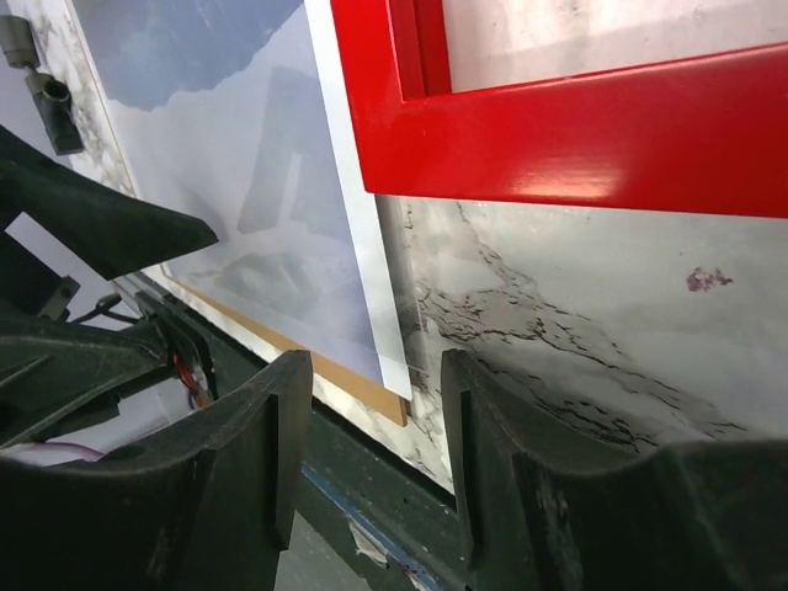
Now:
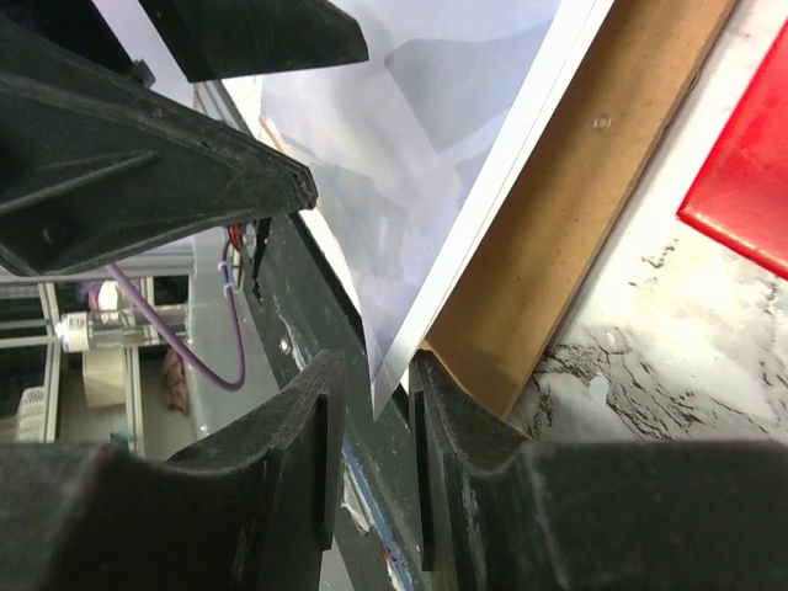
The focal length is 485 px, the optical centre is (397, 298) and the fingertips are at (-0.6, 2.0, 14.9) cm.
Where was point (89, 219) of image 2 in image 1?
[20, 405]
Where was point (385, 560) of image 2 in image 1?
[409, 577]
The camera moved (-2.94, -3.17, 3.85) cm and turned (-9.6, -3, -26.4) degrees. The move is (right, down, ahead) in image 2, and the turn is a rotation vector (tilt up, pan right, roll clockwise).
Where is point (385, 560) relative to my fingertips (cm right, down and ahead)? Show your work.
Same point in image 1: (409, 577)
Lens distortion: small
Without the rotation = (409, 577) rotated by (9.6, 3, 26.4) degrees = (334, 463)
Shift in y = 463 - 560 = -97 px
Pixels from centre = 463 - 298 = 165 px
Depth = (focal length * move down - pixels from centre * move ahead) / shift = (485 * (-3.17) - 165 * 3.85) / (-97) = (-1537.45 - 635.25) / (-97) = -2172.7 / (-97) = 22.4 cm
Right of the camera ~ -0.5 cm
Down from the camera ~ 12.2 cm
Offset = (right, down, depth) - fingertips = (-0.5, 12.2, 22.4) - (-0.6, 2.0, 14.9) = (0.1, 10.2, 7.5) cm
If I closed now, would that point be between the fingertips? no
